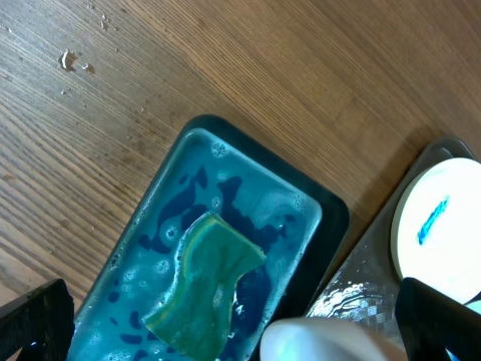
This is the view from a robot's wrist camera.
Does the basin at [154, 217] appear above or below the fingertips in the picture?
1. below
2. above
2.
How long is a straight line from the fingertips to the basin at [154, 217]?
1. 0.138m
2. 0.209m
2.
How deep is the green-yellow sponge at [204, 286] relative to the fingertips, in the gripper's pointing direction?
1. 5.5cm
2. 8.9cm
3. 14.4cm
3.
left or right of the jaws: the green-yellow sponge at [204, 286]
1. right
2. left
2.
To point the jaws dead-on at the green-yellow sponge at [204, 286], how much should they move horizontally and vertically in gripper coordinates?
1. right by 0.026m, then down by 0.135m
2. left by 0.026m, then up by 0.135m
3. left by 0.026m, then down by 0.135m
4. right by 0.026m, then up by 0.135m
3.
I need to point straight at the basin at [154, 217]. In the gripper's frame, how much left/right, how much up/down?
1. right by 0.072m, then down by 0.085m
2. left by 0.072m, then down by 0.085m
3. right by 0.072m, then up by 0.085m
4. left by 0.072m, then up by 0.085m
2.
